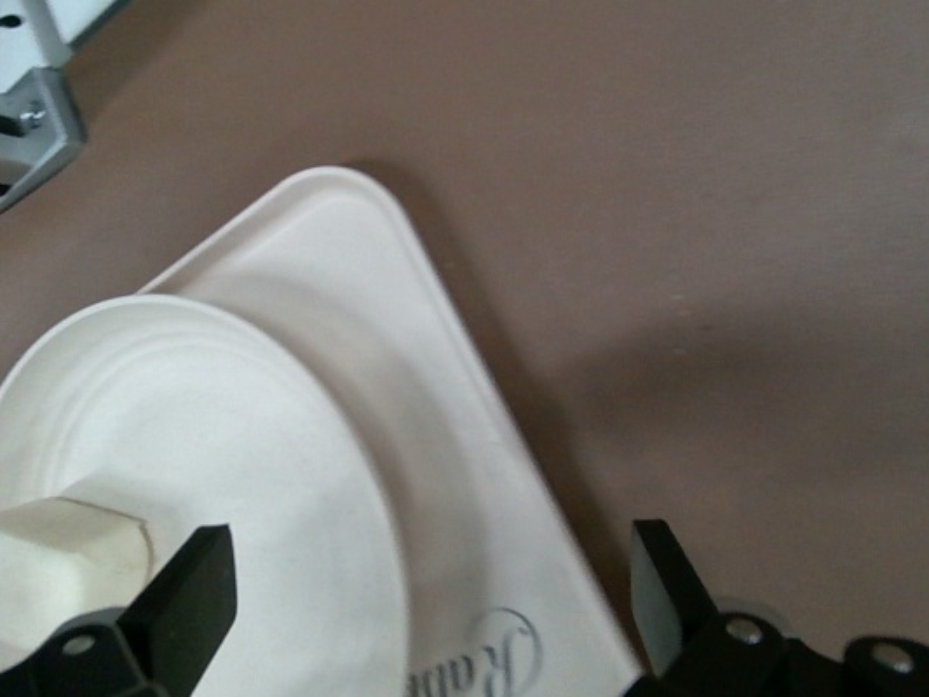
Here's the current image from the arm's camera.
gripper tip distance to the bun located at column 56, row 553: 15.4cm
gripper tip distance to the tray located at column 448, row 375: 6.6cm
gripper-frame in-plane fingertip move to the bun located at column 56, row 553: 13.4cm to the left, 3.9cm down
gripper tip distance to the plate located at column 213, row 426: 12.7cm
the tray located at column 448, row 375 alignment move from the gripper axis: 0.2cm to the right, 2.4cm up
